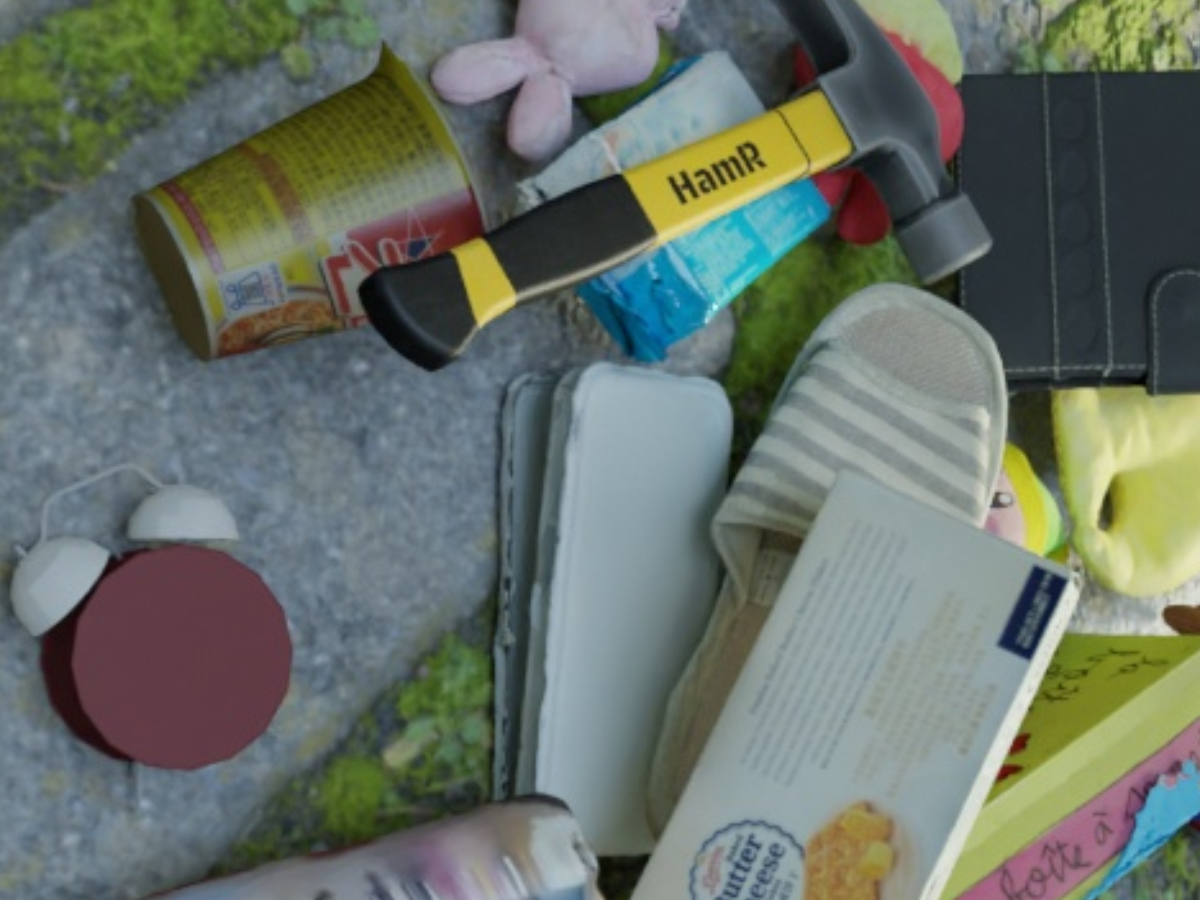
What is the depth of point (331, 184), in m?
0.85
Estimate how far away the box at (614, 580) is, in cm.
99.2
